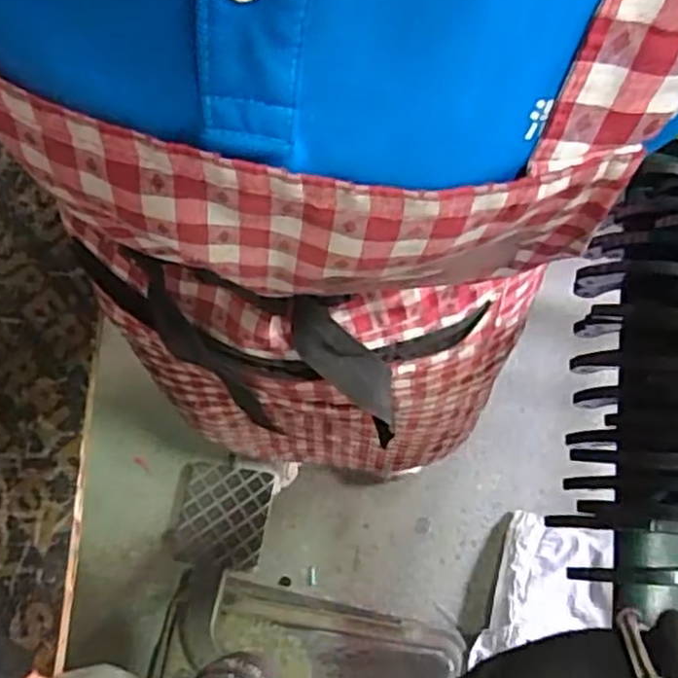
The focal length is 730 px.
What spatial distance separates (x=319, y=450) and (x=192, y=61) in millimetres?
684

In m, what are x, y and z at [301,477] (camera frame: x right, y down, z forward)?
(-0.065, 0.236, 1.252)

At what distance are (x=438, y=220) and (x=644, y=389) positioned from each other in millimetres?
331

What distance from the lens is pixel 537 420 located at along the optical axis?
124.0 centimetres

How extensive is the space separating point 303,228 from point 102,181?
64 mm

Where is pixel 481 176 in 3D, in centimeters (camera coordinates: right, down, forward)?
(4.0, -4.6, 20.5)

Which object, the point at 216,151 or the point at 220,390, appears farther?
the point at 220,390

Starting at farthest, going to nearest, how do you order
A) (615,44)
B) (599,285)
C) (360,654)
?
1. (360,654)
2. (599,285)
3. (615,44)

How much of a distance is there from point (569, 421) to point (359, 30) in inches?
44.40

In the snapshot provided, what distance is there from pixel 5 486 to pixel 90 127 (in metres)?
0.417

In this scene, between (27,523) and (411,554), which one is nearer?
(27,523)

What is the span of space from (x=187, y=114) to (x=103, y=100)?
24 mm

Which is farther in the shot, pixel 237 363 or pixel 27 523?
pixel 27 523

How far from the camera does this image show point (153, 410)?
1298 millimetres

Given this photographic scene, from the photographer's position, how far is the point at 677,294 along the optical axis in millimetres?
475

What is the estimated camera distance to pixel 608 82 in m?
0.189

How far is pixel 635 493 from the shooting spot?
1.570 feet

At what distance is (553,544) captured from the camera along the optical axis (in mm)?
1168

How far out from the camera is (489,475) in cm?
123.5

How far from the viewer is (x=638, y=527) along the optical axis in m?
0.472

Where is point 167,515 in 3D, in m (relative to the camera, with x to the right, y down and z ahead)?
(-0.295, 0.303, 1.263)

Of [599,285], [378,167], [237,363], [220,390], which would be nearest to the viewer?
[378,167]

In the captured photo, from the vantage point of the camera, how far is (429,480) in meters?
1.252
